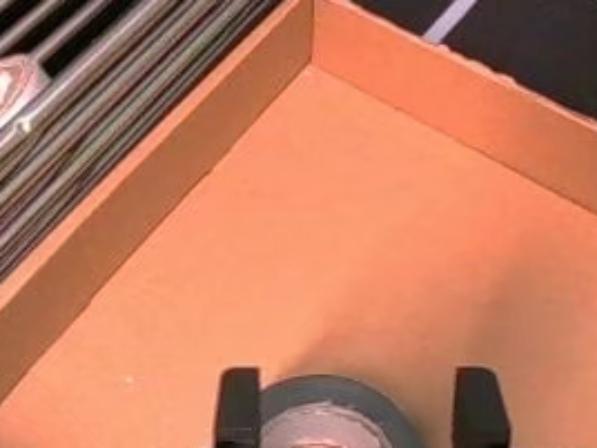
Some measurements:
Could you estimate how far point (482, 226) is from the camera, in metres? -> 0.306
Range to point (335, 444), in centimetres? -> 25.9
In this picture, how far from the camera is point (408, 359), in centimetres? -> 27.9
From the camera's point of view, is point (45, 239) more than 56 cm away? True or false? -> false
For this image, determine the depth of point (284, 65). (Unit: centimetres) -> 32.4
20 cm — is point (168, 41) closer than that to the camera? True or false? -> false
